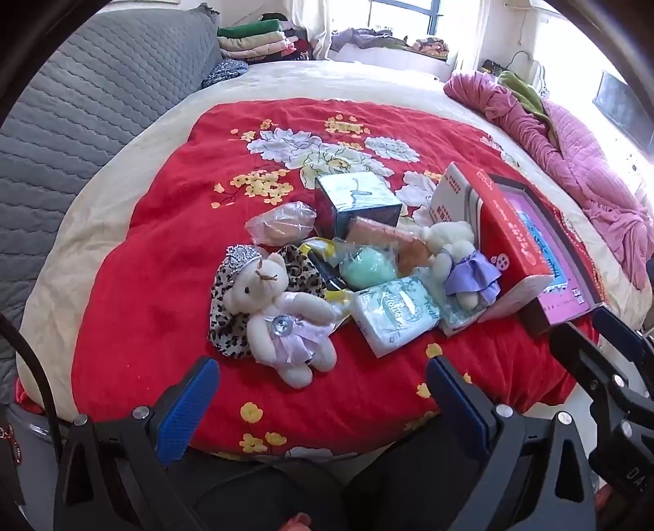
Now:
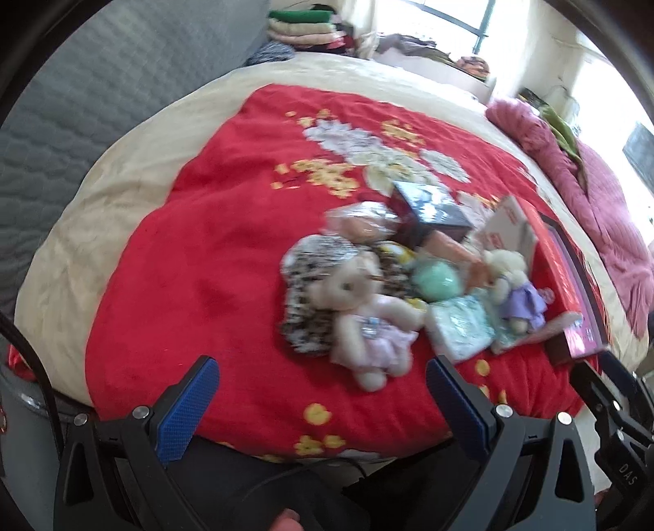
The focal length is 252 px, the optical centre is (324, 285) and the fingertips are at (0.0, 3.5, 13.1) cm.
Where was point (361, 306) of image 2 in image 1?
[269, 306]
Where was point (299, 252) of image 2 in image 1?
[221, 265]
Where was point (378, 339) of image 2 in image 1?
[291, 335]
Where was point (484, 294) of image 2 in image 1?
[426, 273]
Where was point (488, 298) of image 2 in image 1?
[430, 277]
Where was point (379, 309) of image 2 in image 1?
[286, 306]
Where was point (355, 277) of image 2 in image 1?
[251, 280]
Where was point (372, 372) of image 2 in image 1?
[293, 368]
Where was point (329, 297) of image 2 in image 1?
[236, 302]
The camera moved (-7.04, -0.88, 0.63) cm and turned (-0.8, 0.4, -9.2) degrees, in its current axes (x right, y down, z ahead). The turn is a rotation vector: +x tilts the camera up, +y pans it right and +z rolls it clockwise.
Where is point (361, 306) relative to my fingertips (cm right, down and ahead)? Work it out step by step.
Match in image 1: (269, 306)
Lens distortion: small
With the camera's turn undone = (269, 306) rotated by (0.8, -0.4, 9.2) degrees = (265, 293)
Shift in x = 265 - 361 = -96 px
Pixels from centre = 265 - 324 = -59 px
Depth = (focal length * move right - pixels from centre * move ahead) / shift = (252 * (-7.04) - (-59) * 0.63) / (-96) = (-1774.08 - (-37.17)) / (-96) = -1736.91 / (-96) = 18.1 cm
Right of the camera = (x - centre x) * depth / focal length = (361 - 324) * 18.1 / 252 = 2.7 cm
Down from the camera = (y - centre y) * depth / focal length = (306 - 285) * 18.1 / 252 = 1.5 cm
From the fingertips = (right, down, depth) - fingertips = (2.7, 1.5, 18.1) - (0.0, 3.5, 13.1) = (2.7, -2.0, 5.0) cm
Between the fingers? no
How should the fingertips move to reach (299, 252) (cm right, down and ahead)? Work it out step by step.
Match in image 1: (221, 265)
Lens distortion: small
With the camera's turn undone = (221, 265) rotated by (0.8, -0.4, 9.2) degrees = (224, 245)
Shift in x = 224 - 299 = -75 px
Pixels from centre = 224 - 324 = -100 px
Depth = (focal length * move right - pixels from centre * move ahead) / shift = (252 * (-7.04) - (-100) * 0.63) / (-75) = (-1774.08 - (-63)) / (-75) = -1711.08 / (-75) = 22.8 cm
Right of the camera = (x - centre x) * depth / focal length = (299 - 324) * 22.8 / 252 = -2.3 cm
Down from the camera = (y - centre y) * depth / focal length = (252 - 285) * 22.8 / 252 = -3.0 cm
From the fingertips = (right, down, depth) - fingertips = (-2.3, -3.0, 22.8) - (0.0, 3.5, 13.1) = (-2.3, -6.5, 9.7) cm
Between the fingers? no
